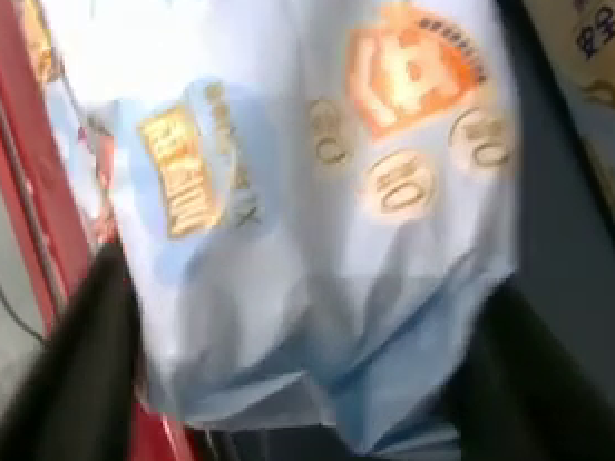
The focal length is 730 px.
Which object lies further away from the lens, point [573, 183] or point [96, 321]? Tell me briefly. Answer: Point [573, 183] is further.
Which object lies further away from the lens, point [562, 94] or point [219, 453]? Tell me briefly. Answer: Point [562, 94] is further.
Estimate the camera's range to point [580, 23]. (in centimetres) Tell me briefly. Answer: Point [580, 23] sits about 21.5 centimetres away.
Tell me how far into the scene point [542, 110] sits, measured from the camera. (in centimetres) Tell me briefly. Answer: I'd estimate 23.9 centimetres.
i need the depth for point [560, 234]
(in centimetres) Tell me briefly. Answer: Roughly 22.6 centimetres from the viewpoint.
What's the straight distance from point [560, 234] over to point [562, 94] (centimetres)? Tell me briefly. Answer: It's about 4.3 centimetres.
